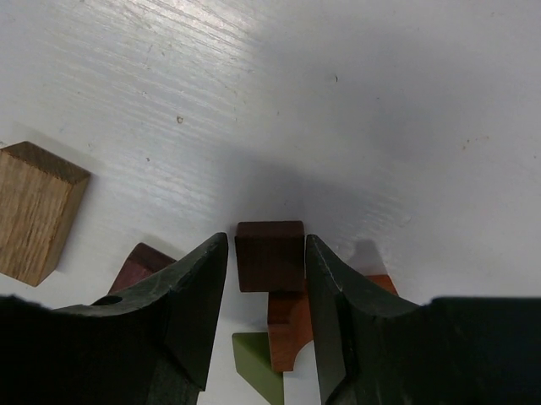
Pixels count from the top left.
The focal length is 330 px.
pixel <139, 62> distance from lens: 12.7 centimeters
distance camera to pixel <36, 223>: 13.8 centimeters
pixel <341, 199> depth (from camera): 14.9 centimeters
pixel <43, 198> range from camera: 13.4 centimeters
nearest pick (pixel <254, 340>, pixel <365, 281>): pixel <365, 281>
camera-to-pixel <461, 126> distance: 13.6 centimeters
pixel <43, 198> to pixel <365, 281> dist: 12.9 centimeters
